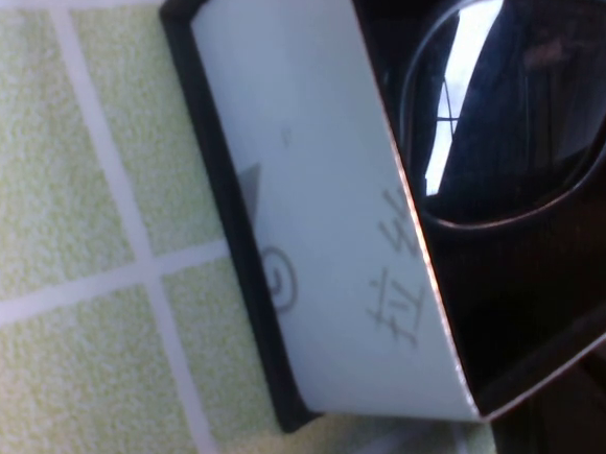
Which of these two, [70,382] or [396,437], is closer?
[70,382]

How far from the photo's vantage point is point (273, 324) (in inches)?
3.67

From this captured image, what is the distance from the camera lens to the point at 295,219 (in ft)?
0.27

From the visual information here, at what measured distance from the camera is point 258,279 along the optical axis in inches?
3.66

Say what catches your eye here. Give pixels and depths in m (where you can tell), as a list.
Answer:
- case [318, 192]: 0.076 m
- glasses [515, 108]

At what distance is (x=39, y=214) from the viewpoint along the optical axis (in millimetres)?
83

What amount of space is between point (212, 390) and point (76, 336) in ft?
0.07

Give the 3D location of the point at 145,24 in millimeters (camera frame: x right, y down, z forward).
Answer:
(-24, -31, 96)

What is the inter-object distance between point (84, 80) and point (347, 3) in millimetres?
44

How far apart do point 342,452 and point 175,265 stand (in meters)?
0.04

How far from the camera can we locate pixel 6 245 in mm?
80

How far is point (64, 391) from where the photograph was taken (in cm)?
8.1

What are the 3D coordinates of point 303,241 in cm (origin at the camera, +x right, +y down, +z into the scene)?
(0.0, 0.2, 8.1)

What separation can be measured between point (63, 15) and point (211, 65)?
0.02 meters

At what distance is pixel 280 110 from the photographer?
78 mm

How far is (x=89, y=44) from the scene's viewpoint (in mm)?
92

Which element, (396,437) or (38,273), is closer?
(38,273)
